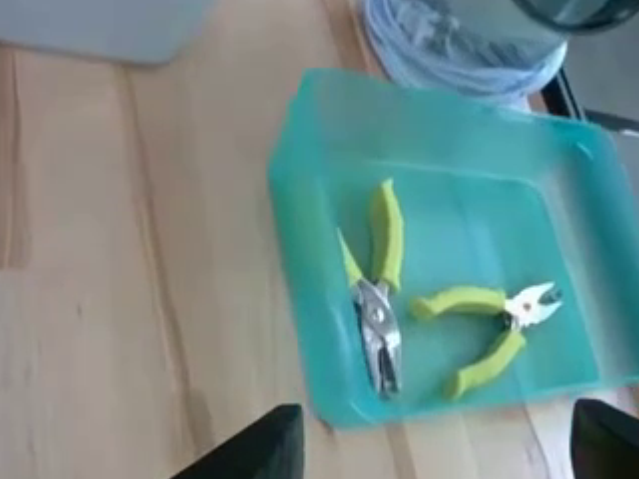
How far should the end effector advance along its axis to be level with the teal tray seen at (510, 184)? 0.406 m
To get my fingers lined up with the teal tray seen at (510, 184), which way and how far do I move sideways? right 0.080 m
